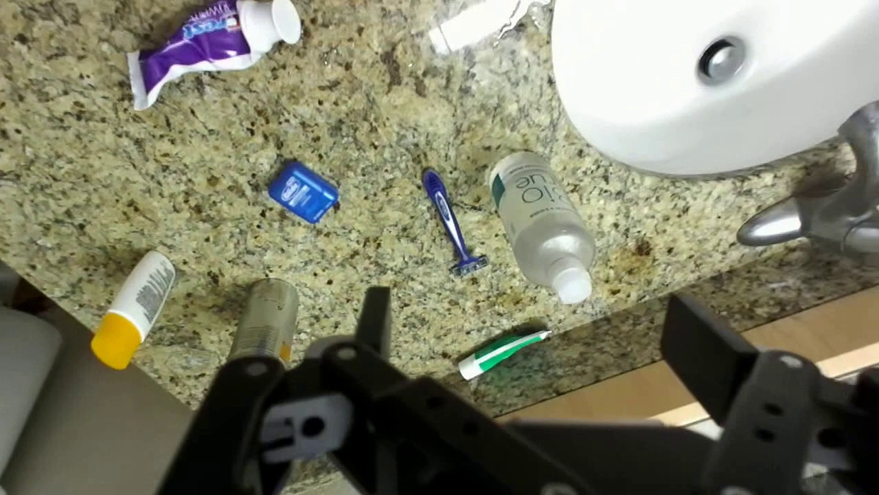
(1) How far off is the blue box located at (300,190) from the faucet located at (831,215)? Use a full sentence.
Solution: The real-world distance between the faucet located at (831,215) and the blue box located at (300,190) is approximately 19.7 inches.
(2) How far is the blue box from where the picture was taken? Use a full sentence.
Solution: The blue box is at a depth of 17.0 inches.
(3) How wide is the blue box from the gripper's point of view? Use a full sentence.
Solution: The breadth of the blue box is about 2.0 inches.
